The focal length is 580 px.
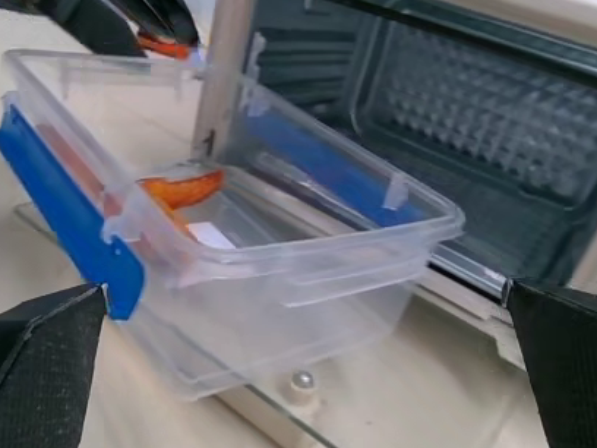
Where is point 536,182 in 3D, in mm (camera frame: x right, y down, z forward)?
(175, -31, 433)

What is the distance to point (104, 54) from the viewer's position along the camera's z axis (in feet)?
1.08

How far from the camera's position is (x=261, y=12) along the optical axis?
390mm

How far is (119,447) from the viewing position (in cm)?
22.3

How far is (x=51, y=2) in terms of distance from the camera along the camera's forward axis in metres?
0.29

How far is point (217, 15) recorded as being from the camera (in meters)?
0.38

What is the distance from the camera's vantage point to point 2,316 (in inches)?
2.98

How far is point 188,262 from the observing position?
178 mm

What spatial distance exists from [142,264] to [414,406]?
0.516 feet

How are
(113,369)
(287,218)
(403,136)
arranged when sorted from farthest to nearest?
(403,136)
(287,218)
(113,369)

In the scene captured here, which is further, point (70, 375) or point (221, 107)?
point (221, 107)

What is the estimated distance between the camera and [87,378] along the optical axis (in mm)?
90

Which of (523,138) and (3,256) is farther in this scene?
(523,138)

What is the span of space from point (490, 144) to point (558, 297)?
387mm

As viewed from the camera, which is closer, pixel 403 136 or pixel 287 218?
pixel 287 218

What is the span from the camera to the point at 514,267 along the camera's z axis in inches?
15.19

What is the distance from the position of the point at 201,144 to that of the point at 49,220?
17.9 centimetres

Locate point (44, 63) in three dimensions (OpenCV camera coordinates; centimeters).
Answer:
(-11.7, -7.4, 26.7)

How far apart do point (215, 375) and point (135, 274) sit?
0.06 metres

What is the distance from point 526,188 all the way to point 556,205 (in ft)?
0.09

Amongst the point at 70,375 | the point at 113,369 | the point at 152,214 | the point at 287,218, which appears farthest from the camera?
the point at 287,218

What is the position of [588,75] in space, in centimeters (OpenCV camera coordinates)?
(15.6, -8.0, 31.9)
